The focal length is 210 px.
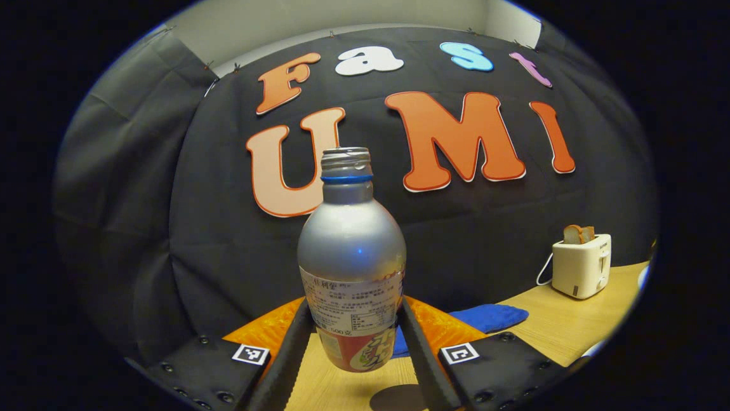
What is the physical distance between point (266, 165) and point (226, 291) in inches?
16.16

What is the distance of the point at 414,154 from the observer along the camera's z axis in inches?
17.04

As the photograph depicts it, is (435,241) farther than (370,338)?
Yes

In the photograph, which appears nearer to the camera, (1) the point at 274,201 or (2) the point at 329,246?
(2) the point at 329,246

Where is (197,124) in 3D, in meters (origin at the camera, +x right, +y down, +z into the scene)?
(-0.571, -0.332, 0.469)

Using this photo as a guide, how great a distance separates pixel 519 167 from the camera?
42.0 cm

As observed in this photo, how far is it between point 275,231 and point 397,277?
410 mm

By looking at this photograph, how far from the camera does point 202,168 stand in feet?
1.48

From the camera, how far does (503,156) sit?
42.3cm

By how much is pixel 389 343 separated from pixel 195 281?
62.4 cm

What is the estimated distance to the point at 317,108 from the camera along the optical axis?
1.509 feet

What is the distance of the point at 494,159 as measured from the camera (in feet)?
1.39

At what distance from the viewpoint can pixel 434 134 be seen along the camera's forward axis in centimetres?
43.3

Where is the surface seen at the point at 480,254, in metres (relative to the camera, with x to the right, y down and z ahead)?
(0.278, 0.128, 0.415)

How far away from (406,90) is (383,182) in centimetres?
30.3

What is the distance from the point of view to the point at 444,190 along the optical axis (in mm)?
424

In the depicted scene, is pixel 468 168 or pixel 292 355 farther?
pixel 468 168
